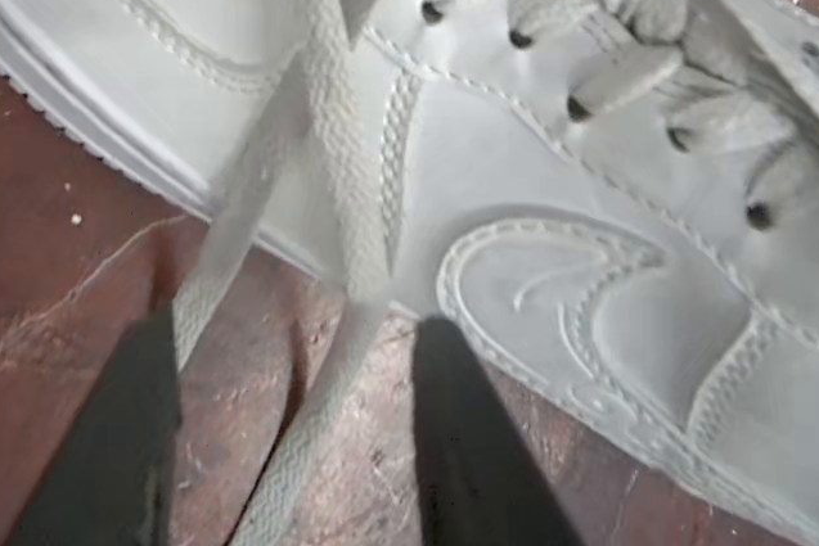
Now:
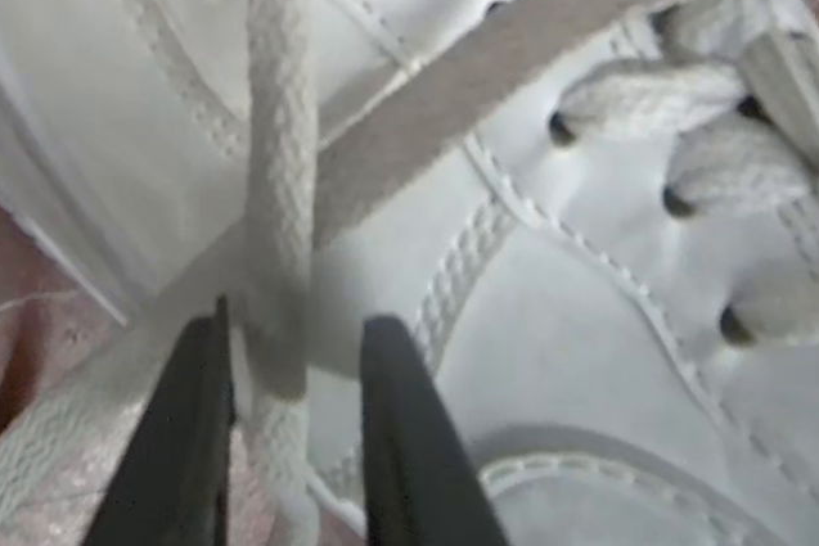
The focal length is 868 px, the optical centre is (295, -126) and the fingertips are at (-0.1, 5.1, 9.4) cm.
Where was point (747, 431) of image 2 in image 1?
[601, 174]
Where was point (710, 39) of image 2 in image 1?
out of view
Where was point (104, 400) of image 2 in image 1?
[217, 277]
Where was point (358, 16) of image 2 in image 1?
out of view
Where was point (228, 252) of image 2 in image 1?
[256, 155]
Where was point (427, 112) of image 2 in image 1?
[339, 27]
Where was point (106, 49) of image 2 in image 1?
[132, 45]
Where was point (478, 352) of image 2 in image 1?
[428, 171]
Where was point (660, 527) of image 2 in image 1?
[570, 253]
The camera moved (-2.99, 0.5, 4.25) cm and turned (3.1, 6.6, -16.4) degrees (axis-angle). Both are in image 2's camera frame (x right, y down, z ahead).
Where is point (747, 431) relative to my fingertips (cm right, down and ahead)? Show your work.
Match in image 1: (601, 174)
Lens distortion: small
Corrected for the turn = (601, 174) rotated by (-3.1, -6.6, 16.4) degrees = (397, 278)
Disparity in x = 397 − 747 = -350 px
Pixels from centre = 397 − 295 = 102 px
Depth = (focal length × move right − pixels from centre × move ahead) ÷ disparity = (868 × (-2.99) − 102 × 4.25) ÷ (-350) = (-2595.32 − 433.5) ÷ (-350) = -3028.82 ÷ (-350) = 8.7 cm
Right of the camera ≈ 4.5 cm
Down from the camera ≈ 5.2 cm
From the fingertips = (right, down, depth) − fingertips = (4.5, 5.2, 8.7) − (-0.1, 5.1, 9.4) = (4.6, 0.1, -0.7) cm
Between the fingers? maybe
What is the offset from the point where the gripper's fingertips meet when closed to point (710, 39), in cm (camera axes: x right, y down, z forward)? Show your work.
Match in image 1: out of view, so can't triangulate
Depth ≈ 9.0 cm
Right of the camera = (x − centre x) × depth ÷ focal length = (710 − 295) × 9.0 ÷ 868 = 4.3 cm
Down from the camera = (y − centre y) × depth ÷ focal length = (39 − (-126)) × 9.0 ÷ 868 = 1.7 cm
From the fingertips = (right, down, depth) − fingertips = (4.3, 1.7, 9.0) − (-0.1, 5.1, 9.4) = (4.4, -3.4, -0.4) cm
Between the fingers? no
